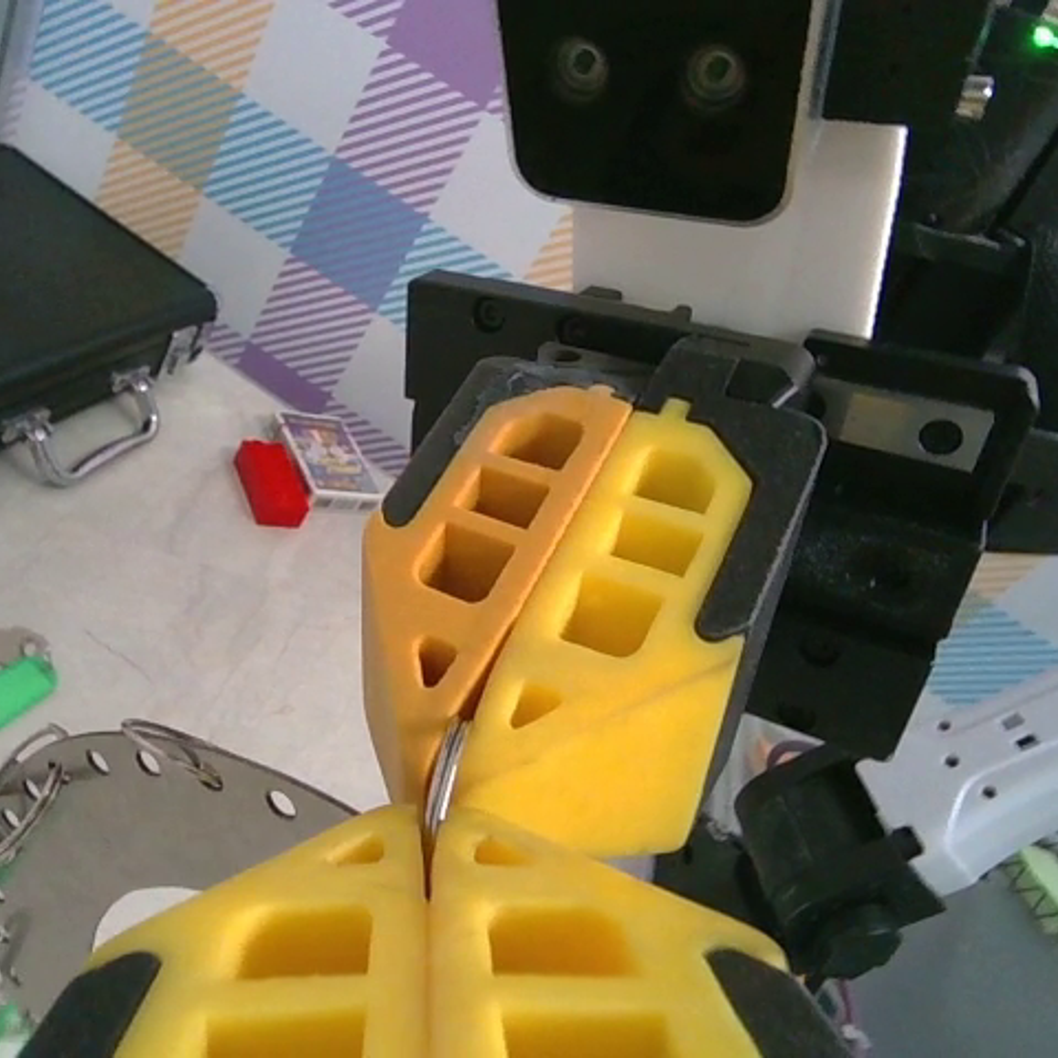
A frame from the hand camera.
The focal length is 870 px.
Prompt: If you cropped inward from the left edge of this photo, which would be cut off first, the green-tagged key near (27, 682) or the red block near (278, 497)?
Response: The green-tagged key

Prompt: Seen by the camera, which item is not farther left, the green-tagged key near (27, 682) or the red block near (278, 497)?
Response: The red block

